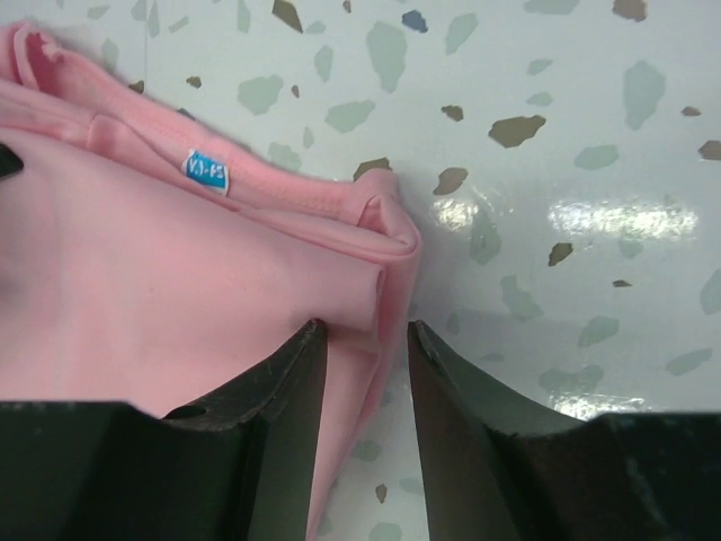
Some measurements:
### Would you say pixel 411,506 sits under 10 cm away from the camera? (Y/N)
N

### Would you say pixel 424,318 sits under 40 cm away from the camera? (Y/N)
Y

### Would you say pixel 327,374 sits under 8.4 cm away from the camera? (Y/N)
N

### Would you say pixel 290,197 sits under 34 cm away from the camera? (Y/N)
Y

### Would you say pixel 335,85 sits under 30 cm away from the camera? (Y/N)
Y

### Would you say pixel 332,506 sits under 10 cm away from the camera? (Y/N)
N

